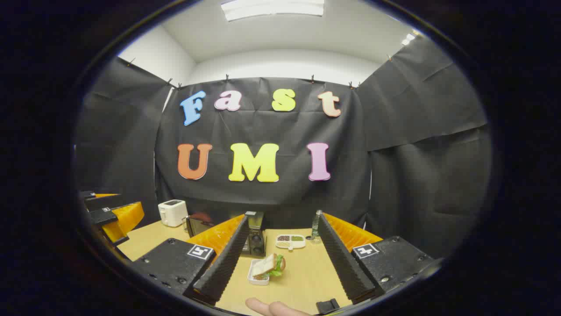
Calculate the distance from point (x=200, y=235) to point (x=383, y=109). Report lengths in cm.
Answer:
122.3 centimeters.
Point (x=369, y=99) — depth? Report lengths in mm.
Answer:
972 millimeters.
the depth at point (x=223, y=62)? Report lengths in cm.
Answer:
129.8 centimeters.
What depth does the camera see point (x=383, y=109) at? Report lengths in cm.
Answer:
81.1 centimeters.
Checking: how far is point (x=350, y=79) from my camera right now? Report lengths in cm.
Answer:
124.6 centimeters.
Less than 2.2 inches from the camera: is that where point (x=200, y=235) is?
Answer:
No.
